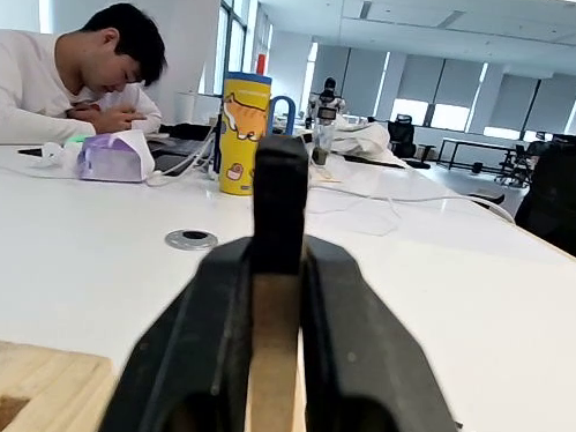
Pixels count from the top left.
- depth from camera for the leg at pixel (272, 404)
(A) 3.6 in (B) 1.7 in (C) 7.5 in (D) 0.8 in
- (A) 3.6 in
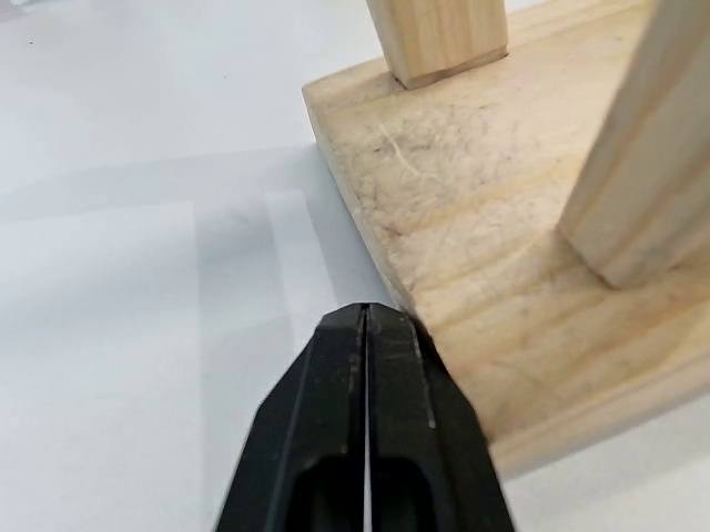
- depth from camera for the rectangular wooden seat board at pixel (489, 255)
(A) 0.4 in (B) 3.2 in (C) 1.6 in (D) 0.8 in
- (B) 3.2 in
